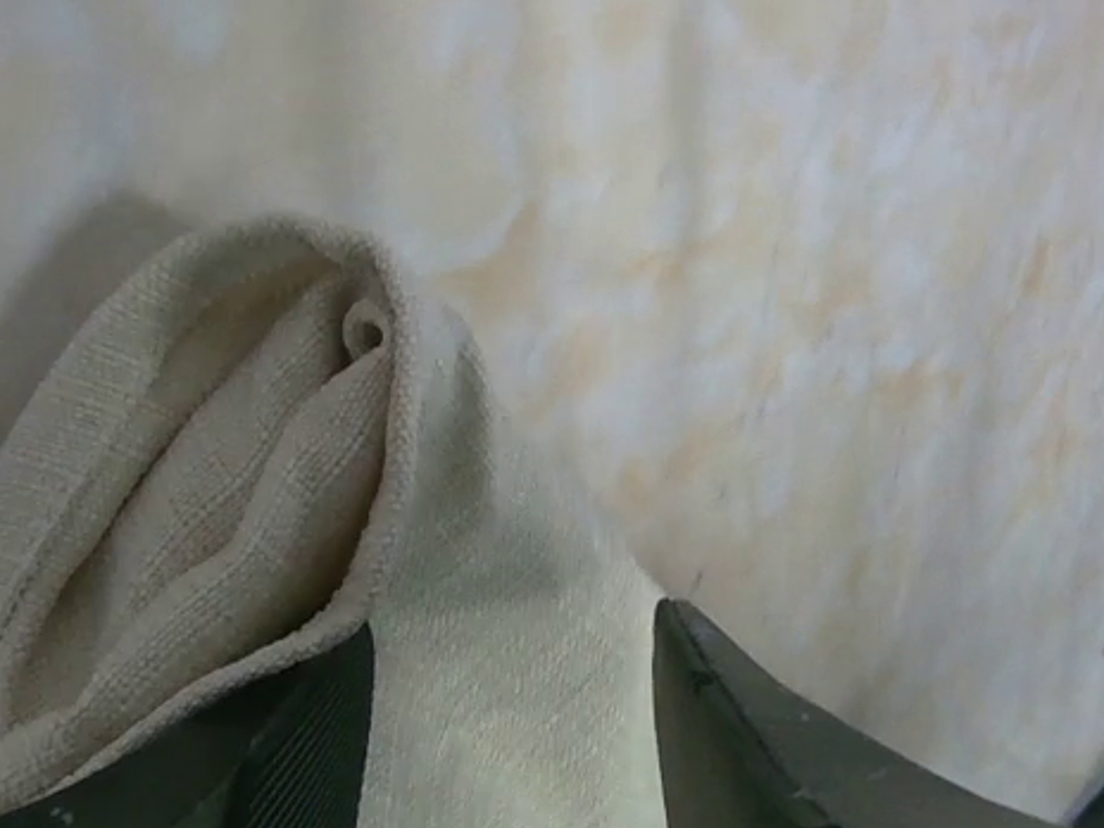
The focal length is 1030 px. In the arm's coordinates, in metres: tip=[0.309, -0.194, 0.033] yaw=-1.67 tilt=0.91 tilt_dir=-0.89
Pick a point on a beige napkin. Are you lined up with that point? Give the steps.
Beige napkin: at (272, 486)
Where the gripper would land if it went straight down: (469, 608)
Error right in the picture ~ -0.036 m
Error up in the picture ~ 0.028 m
Picture right, in the arm's axes = (cos(yaw), sin(yaw)) = (cos(-1.67), sin(-1.67)) = (-0.099, -0.995)
Picture up, in the arm's axes = (-sin(yaw), cos(yaw)) = (0.995, -0.099)
Move = error right * picture right + error up * picture up = -0.036 * (-0.099, -0.995) + 0.028 * (0.995, -0.099) = (0.031, 0.033) m
New position = tip + move = (0.309, -0.194) + (0.031, 0.033) = (0.340, -0.161) m
Length of the move = sqrt(0.031**2 + 0.033**2) = 0.045 m
Lined up (within 0.02 m)? 0.045 >= 0.02, so no
